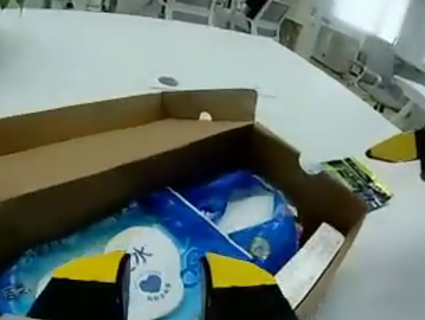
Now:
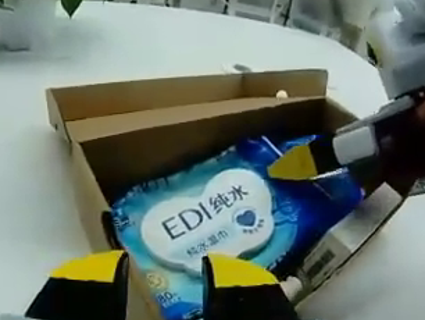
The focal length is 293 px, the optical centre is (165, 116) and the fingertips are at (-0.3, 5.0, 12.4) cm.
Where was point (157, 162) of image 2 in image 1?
[51, 219]
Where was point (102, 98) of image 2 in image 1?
out of view
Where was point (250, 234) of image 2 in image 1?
[156, 301]
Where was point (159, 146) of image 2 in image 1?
[50, 202]
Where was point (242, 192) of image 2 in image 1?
[145, 254]
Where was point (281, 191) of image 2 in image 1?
[191, 248]
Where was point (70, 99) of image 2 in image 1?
out of view
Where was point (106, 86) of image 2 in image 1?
[4, 121]
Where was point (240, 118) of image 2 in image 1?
[145, 163]
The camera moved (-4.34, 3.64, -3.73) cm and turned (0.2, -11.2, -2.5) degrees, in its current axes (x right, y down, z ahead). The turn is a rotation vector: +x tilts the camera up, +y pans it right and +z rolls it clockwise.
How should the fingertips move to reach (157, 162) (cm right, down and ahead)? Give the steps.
In image 1: (51, 219)
Lens distortion: too large to triangulate
Depth by eye: about 23.6 cm
Right of the camera = (x - centre x) * depth / focal length = (157 - 165) * 23.6 / 293 = -0.6 cm
Down from the camera = (y - centre y) * depth / focal length = (162 - 116) * 23.6 / 293 = 3.7 cm
Offset = (right, down, depth) - fingertips = (-0.6, 3.7, 23.6) - (-0.3, 5.0, 12.4) = (-0.3, -1.3, 11.2) cm
Between the fingers? no
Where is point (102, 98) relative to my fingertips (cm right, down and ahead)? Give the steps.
In image 1: out of view, so can't triangulate
Depth by eye: about 34.3 cm
Right of the camera: about -7.6 cm
Down from the camera: about -2.2 cm
Offset = (right, down, depth) - fingertips = (-7.6, -2.2, 34.3) - (-0.3, 5.0, 12.4) = (-7.3, -7.2, 21.9) cm
Between the fingers? no
